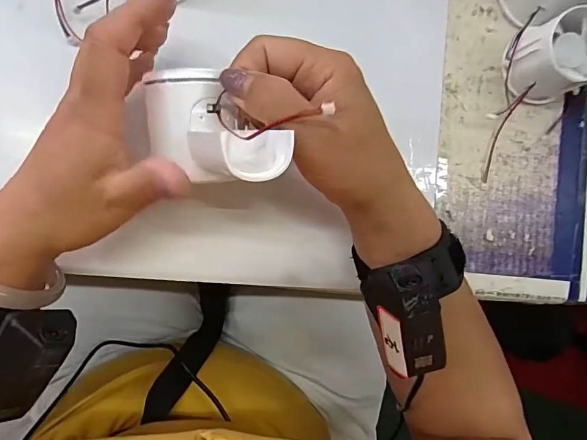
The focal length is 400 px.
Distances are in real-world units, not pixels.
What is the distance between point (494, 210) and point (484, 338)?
103 millimetres

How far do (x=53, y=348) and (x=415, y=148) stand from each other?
26.7 centimetres

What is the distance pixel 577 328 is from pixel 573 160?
0.568m

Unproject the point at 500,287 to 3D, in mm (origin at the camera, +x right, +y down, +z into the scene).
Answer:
(164, 53, 317)

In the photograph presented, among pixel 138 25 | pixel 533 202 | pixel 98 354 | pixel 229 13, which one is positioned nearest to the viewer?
pixel 138 25

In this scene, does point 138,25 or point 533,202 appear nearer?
point 138,25

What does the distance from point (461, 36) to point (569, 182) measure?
14.6cm

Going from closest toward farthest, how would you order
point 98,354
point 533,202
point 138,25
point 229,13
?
1. point 138,25
2. point 229,13
3. point 533,202
4. point 98,354

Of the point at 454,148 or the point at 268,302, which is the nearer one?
the point at 454,148

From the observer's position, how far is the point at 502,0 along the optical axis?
1.014 feet

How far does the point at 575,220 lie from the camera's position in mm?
325

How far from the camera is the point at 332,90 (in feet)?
0.632

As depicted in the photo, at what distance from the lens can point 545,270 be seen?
1.056ft

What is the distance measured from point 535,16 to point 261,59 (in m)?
0.235

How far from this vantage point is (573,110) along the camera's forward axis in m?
0.322

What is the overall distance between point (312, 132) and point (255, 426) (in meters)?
0.268

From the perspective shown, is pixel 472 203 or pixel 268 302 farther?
pixel 268 302

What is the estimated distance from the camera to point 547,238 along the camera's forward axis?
1.057 ft

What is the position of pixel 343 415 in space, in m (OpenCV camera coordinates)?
(0.052, 0.201, 0.414)

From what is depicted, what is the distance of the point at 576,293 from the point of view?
32.5 centimetres

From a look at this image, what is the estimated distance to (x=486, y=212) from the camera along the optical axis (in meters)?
0.316

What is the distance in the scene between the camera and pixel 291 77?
19.9 cm

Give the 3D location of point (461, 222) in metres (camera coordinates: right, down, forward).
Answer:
(0.131, 0.002, 0.312)
